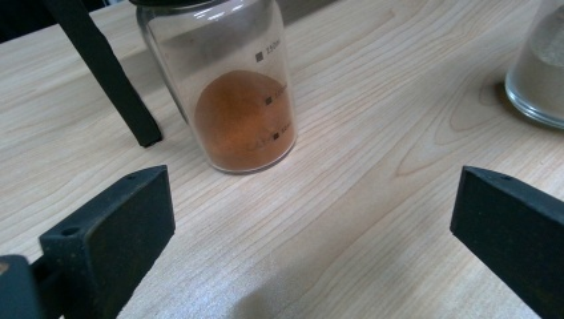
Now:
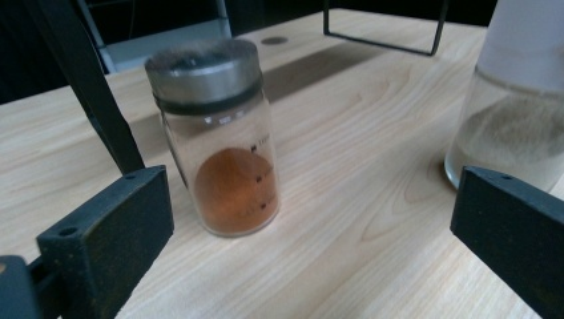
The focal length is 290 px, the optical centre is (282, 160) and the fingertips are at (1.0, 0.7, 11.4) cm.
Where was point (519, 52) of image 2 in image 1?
out of view
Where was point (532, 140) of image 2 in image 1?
out of view
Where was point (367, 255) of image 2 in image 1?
[403, 193]
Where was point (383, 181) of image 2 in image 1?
[423, 107]
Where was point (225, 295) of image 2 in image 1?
[234, 238]
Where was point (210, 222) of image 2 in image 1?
[216, 158]
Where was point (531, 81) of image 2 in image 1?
out of view
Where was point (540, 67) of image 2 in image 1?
out of view
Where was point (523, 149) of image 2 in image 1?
out of view
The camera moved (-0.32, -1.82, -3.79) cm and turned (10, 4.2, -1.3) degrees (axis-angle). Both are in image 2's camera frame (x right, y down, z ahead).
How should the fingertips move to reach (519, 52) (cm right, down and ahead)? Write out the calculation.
Same point in image 1: out of view, so can't triangulate
Depth by eye ≈ 16.6 cm
Right of the camera = (x − centre x) × depth ÷ focal length = (519 − 282) × 16.6 ÷ 290 = 13.6 cm
Down from the camera = (y − centre y) × depth ÷ focal length = (52 − 160) × 16.6 ÷ 290 = -6.2 cm
Offset = (right, down, depth) − fingertips = (13.6, -6.2, 16.6) − (1.0, 0.7, 11.4) = (12.6, -6.9, 5.2) cm
If I closed now, would that point be between the fingertips? no
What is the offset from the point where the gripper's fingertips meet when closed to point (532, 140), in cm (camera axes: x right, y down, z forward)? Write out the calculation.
Same point in image 1: out of view, so can't triangulate
Depth by eye ≈ 18.5 cm
Right of the camera ≈ 16.2 cm
Down from the camera ≈ -1.3 cm
Offset = (right, down, depth) − fingertips = (16.2, -1.3, 18.5) − (1.0, 0.7, 11.4) = (15.2, -2.0, 7.1) cm
If I closed now, would that point be between the fingertips? no
